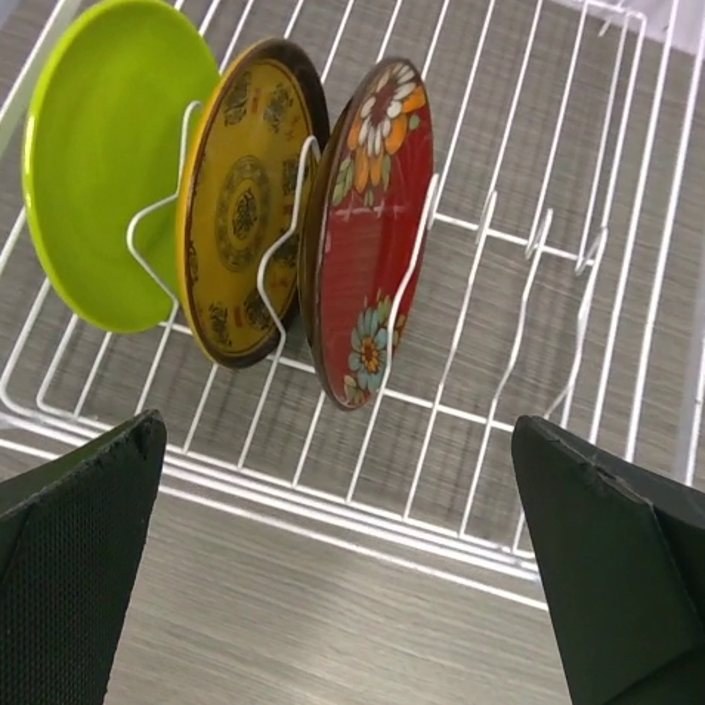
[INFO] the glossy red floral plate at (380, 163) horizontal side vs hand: right
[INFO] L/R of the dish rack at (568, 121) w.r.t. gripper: right
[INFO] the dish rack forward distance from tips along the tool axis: 28.5 centimetres
